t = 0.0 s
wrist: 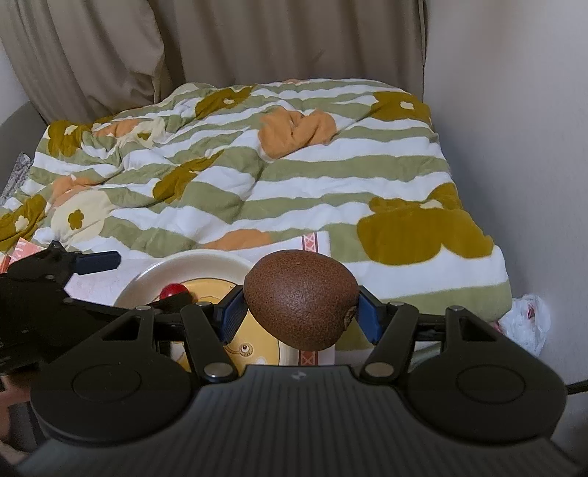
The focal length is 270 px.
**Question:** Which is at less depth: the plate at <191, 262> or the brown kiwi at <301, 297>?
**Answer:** brown kiwi

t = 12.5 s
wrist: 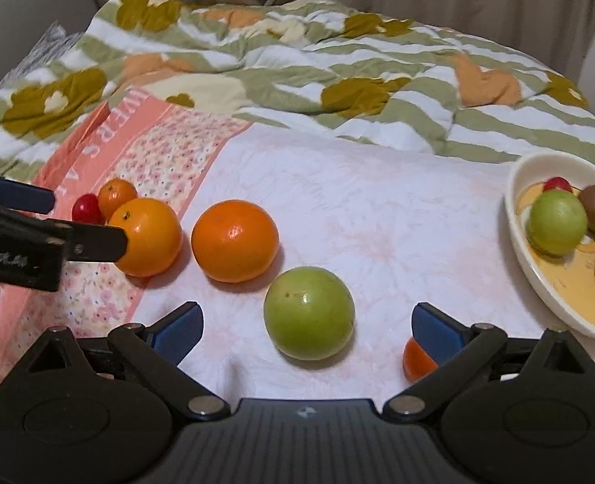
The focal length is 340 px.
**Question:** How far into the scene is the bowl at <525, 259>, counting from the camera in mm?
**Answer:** 197

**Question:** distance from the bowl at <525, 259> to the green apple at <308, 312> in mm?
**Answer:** 153

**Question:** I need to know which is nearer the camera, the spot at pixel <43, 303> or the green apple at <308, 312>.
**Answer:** green apple at <308, 312>

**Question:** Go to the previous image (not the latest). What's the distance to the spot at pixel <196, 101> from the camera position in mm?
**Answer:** 978

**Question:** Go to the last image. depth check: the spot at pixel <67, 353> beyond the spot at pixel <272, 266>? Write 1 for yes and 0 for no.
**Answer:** 0

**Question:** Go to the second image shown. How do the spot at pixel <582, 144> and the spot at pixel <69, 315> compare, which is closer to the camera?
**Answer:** spot at pixel <69, 315>

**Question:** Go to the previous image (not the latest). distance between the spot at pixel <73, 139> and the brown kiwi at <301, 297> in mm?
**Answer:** 1200

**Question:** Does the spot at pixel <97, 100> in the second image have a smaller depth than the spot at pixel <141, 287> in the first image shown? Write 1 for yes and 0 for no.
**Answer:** 0

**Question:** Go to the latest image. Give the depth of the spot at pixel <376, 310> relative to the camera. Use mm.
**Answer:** 221

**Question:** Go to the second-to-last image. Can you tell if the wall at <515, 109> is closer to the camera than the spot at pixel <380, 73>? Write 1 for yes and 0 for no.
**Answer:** 1

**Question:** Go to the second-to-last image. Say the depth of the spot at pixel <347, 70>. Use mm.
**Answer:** 1105

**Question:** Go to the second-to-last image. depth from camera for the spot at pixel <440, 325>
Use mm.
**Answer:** 82

